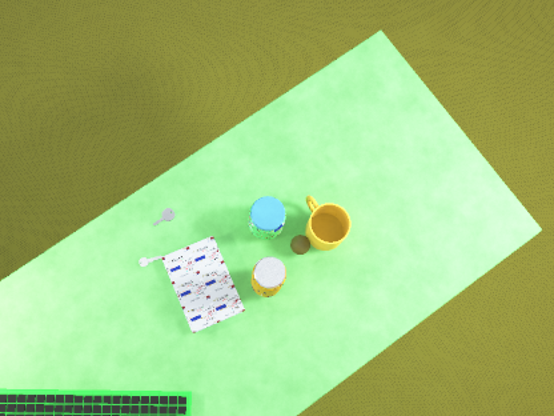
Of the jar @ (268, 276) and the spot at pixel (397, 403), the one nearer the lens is the jar @ (268, 276).
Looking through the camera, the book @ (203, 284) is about 4.3 feet away.
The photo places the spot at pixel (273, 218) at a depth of 4.2 feet.
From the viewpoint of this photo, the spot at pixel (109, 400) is 4.1 feet away.
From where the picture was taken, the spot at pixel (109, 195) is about 7.5 feet away.
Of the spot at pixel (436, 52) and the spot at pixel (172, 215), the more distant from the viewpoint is the spot at pixel (436, 52).
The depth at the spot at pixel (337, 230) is 4.5 feet.
